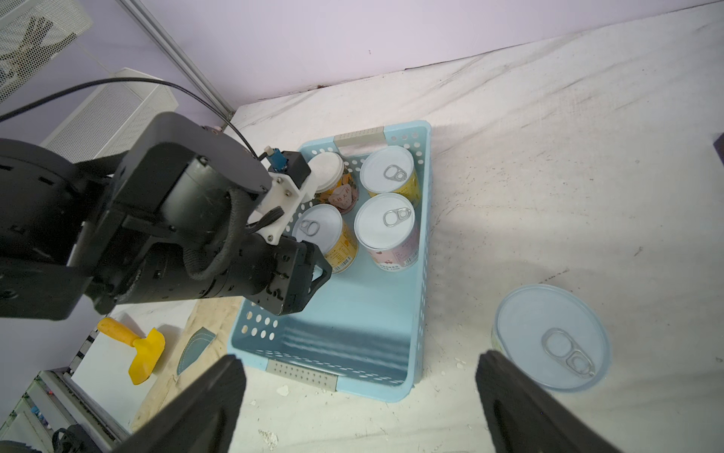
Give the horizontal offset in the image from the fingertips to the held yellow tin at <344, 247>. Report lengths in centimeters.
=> left by 2.0 cm
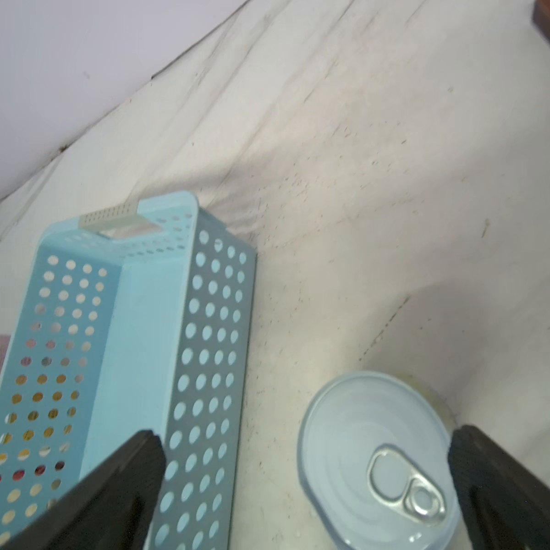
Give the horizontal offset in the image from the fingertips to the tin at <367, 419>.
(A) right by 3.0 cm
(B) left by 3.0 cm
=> A
